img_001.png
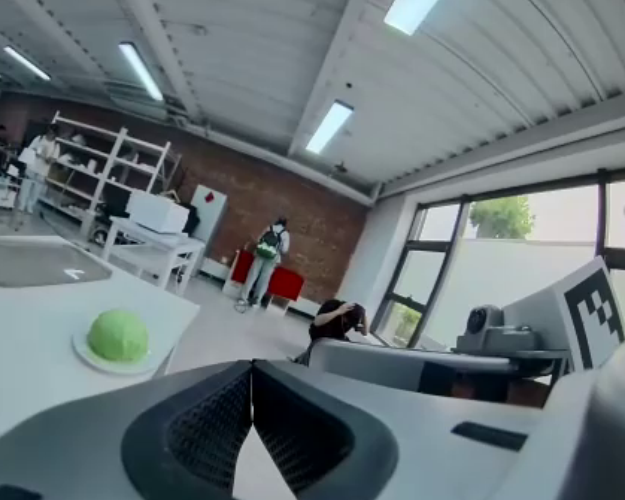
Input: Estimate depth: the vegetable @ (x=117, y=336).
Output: 0.8 feet
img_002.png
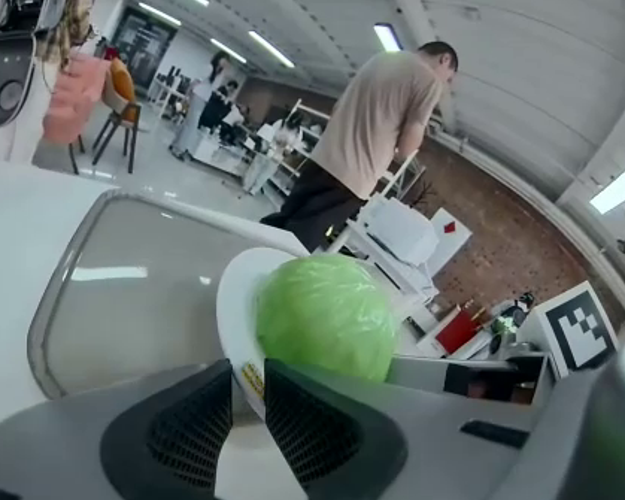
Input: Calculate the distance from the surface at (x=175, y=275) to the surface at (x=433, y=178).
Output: 13.7 feet
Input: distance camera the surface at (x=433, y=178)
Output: 11.8 feet
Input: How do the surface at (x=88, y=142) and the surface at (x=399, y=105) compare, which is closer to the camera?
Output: The surface at (x=399, y=105)
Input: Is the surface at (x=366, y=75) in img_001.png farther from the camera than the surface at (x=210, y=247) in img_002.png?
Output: Yes
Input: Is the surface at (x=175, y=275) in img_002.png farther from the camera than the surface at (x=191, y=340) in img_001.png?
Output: No
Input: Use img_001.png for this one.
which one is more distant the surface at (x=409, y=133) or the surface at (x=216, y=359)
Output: The surface at (x=409, y=133)
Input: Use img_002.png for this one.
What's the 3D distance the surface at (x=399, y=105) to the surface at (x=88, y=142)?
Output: 8.2 feet
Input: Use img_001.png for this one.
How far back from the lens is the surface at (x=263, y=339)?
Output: 8.3 feet
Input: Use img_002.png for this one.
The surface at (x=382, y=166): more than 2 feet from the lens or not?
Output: Yes
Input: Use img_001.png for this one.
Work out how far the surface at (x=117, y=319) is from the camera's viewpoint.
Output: 0.8 feet
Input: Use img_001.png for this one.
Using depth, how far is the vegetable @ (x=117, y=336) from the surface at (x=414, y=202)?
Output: 13.3 feet
